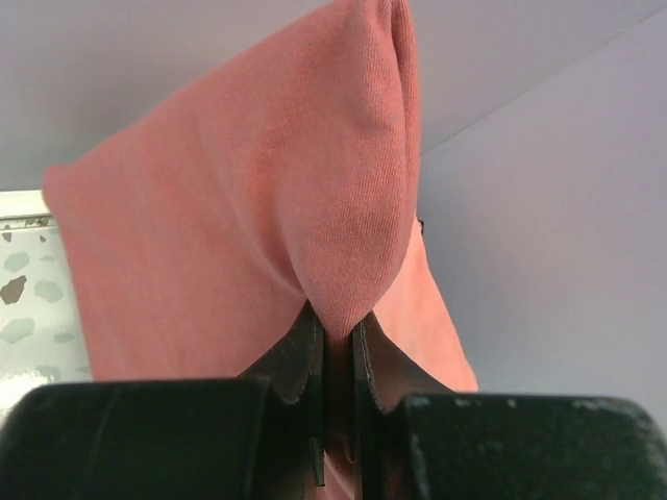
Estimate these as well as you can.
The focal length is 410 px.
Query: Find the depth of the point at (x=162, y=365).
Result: approx. 0.194 m
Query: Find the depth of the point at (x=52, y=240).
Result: approx. 0.299 m
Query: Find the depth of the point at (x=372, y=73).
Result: approx. 0.111 m
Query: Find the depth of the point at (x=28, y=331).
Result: approx. 0.280 m
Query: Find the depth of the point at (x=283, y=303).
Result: approx. 0.148 m
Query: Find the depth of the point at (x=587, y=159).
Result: approx. 0.348 m
